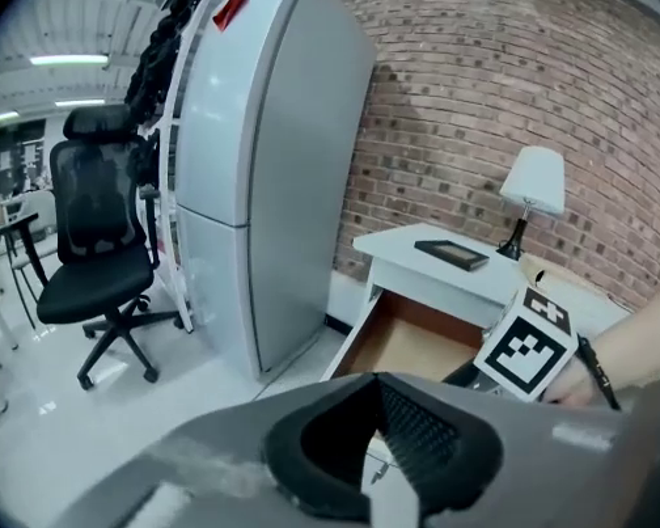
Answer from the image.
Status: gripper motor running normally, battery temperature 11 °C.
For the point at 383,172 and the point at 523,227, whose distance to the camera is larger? point at 383,172
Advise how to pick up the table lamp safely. Grip the lamp by its dark base or stem and keep it upright, without squeezing the shade.
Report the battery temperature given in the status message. The battery temperature is 11 °C.
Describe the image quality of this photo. Slightly soft, with strong fisheye distortion.
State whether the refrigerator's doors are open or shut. The refrigerator's doors are shut.
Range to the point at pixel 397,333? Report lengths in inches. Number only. 18
